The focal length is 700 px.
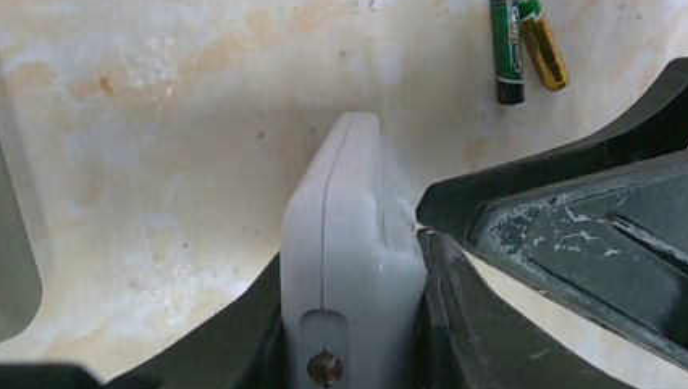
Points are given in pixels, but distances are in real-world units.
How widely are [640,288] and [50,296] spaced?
0.150m

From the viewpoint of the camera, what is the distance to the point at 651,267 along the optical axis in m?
0.179

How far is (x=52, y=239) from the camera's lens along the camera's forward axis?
0.175 m

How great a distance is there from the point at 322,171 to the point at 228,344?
0.033m

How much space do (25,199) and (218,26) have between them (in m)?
0.067

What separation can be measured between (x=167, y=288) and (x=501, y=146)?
141 mm

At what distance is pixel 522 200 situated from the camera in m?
0.171

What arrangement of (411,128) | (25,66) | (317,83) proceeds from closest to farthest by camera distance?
(25,66), (317,83), (411,128)

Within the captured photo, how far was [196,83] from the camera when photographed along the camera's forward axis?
0.622ft

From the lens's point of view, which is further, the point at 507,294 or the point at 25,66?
the point at 507,294

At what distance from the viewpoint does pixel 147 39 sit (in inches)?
7.07

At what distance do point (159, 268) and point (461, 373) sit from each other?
0.409ft

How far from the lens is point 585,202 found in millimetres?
173

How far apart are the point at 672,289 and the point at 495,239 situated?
0.171ft

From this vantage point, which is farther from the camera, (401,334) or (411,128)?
(411,128)

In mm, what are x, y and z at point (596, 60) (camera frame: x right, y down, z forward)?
(111, -59, 301)

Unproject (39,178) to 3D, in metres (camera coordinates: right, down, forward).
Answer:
(-0.073, -0.004, 0.170)

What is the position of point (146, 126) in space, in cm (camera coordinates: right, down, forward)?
(-5.2, -1.8, 18.4)

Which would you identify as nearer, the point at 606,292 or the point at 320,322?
the point at 320,322

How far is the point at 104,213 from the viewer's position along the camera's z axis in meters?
0.181

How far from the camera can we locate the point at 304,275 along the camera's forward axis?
3.83 inches

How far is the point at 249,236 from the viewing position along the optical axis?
210 mm

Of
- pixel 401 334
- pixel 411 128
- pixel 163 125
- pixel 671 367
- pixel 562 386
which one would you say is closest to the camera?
pixel 562 386
